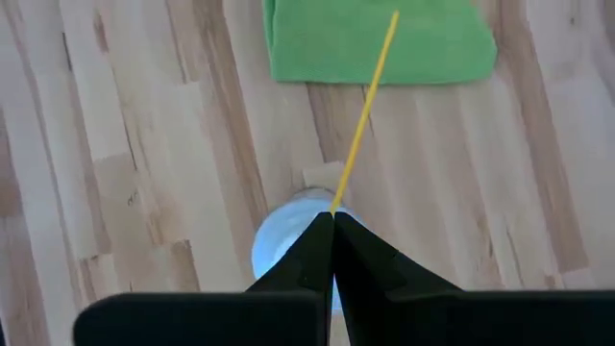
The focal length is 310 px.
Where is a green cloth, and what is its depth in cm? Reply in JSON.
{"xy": [325, 33], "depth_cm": 31.4}
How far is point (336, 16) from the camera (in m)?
0.31
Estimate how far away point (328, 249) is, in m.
0.07
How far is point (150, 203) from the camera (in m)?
0.34
